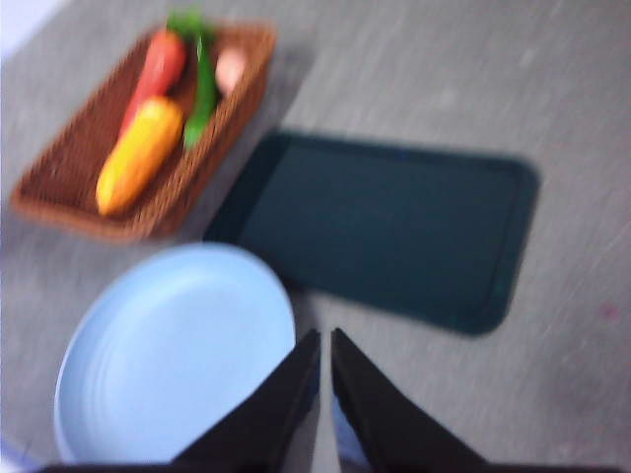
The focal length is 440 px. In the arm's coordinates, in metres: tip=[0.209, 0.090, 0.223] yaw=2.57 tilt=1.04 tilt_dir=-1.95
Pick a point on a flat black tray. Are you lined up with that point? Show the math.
Flat black tray: pixel (385, 228)
Spot straight below the gripper: (424, 466)
Error right in the picture ≈ -0.006 m
Error up in the picture ≈ 0.178 m
Picture right, in the arm's axes = (cos(yaw), sin(yaw)) = (cos(2.57), sin(2.57)) = (-0.841, 0.541)
Picture up, in the arm's axes = (-sin(yaw), cos(yaw)) = (-0.541, -0.841)
Move = error right · picture right + error up · picture up = -0.006 · (-0.841, 0.541) + 0.178 · (-0.541, -0.841) = (-0.091, -0.153) m
New position = tip + move = (0.209, 0.090) + (-0.091, -0.153) = (0.118, -0.063) m
Length of the move = √((-0.091)² + (-0.153)²) = 0.178 m
Lined up (within 0.02 m)? 0.178 ≥ 0.02, so no
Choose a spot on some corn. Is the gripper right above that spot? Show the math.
Corn: pixel (139, 154)
Spot straight below the gripper: (424, 466)
Error right in the picture ≈ -0.242 m
Error up in the picture ≈ 0.287 m
Picture right, in the arm's axes = (cos(yaw), sin(yaw)) = (cos(2.57), sin(2.57)) = (-0.841, 0.541)
Picture up, in the arm's axes = (-sin(yaw), cos(yaw)) = (-0.541, -0.841)
Move = error right · picture right + error up · picture up = -0.242 · (-0.841, 0.541) + 0.287 · (-0.541, -0.841) = (0.048, -0.372) m
New position = tip + move = (0.209, 0.090) + (0.048, -0.372) = (0.257, -0.282) m
Length of the move = √(0.048² + (-0.372)²) = 0.375 m
Lined up (within 0.02 m)? 0.375 ≥ 0.02, so no
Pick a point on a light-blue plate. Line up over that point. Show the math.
Light-blue plate: pixel (174, 350)
Spot straight below the gripper: (424, 466)
Error right in the picture ≈ -0.192 m
Error up in the picture ≈ 0.093 m
Picture right, in the arm's axes = (cos(yaw), sin(yaw)) = (cos(2.57), sin(2.57)) = (-0.841, 0.541)
Picture up, in the arm's axes = (-sin(yaw), cos(yaw)) = (-0.541, -0.841)
Move = error right · picture right + error up · picture up = -0.192 · (-0.841, 0.541) + 0.093 · (-0.541, -0.841) = (0.111, -0.182) m
New position = tip + move = (0.209, 0.090) + (0.111, -0.182) = (0.320, -0.092) m
Length of the move = √(0.111² + (-0.182)²) = 0.213 m
Lined up before moving (within 0.02 m)? 0.213 ≥ 0.02, so no
